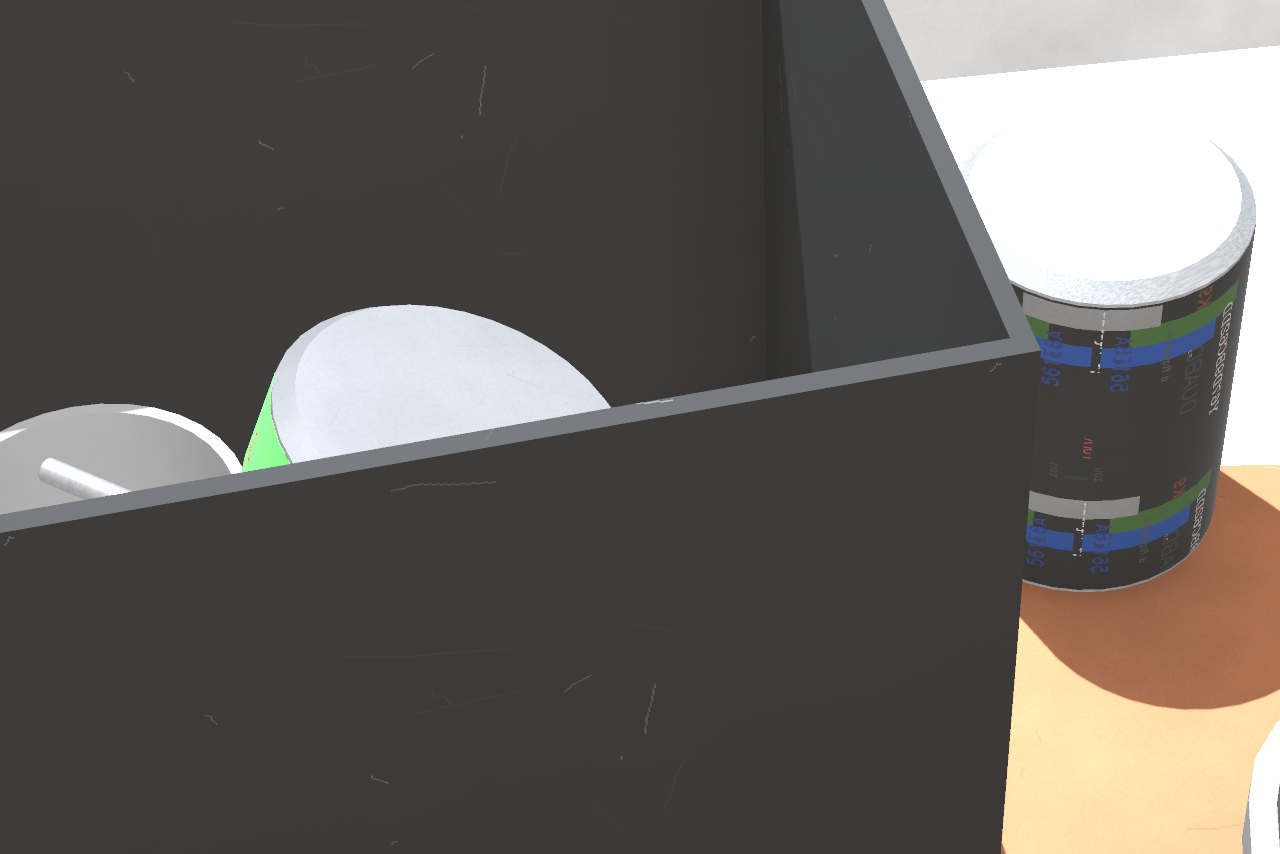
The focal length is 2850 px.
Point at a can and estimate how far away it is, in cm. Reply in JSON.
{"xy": [1120, 330], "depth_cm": 67.8}
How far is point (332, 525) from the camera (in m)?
0.493
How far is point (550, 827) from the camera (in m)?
0.565
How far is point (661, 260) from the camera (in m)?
0.731
